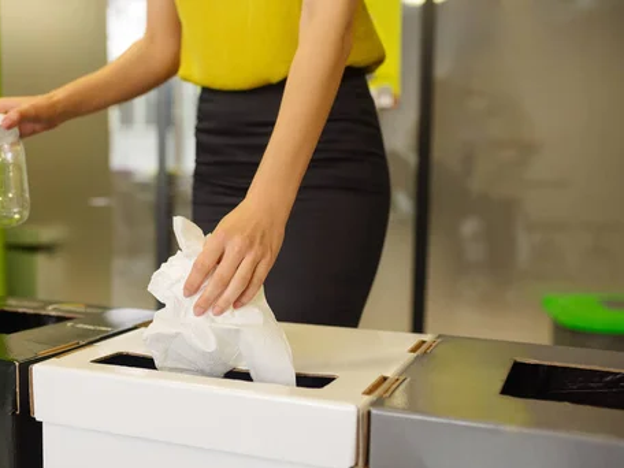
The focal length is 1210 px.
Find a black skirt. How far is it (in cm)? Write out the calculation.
Position in the image: (322, 200)
Edges: (248, 91), (363, 309)
Span in the image = sqrt((363 - 248)**2 + (309 - 91)**2) = 246 px
Actual span ~ 39.7 cm
Depth = focal length * actual span / span in the image = 1210 * 39.7 / 246 = 195.3 cm
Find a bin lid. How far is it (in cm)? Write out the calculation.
Position in the image: (229, 398)
Edges: (32, 401), (396, 379)
Span in the image = sqrt((396 - 32)**2 + (401 - 379)**2) = 365 px
Actual span ~ 42.4 cm
Depth = focal length * actual span / span in the image = 1210 * 42.4 / 365 = 140.6 cm
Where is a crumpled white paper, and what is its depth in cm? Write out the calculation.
Position in the image: (210, 330)
Edges: (153, 274), (293, 385)
Span in the image = sqrt((293 - 153)**2 + (385 - 274)**2) = 179 px
Actual span ~ 21.6 cm
Depth = focal length * actual span / span in the image = 1210 * 21.6 / 179 = 146.0 cm
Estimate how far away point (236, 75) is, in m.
1.939
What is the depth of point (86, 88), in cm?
203.4
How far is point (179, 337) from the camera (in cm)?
147.0
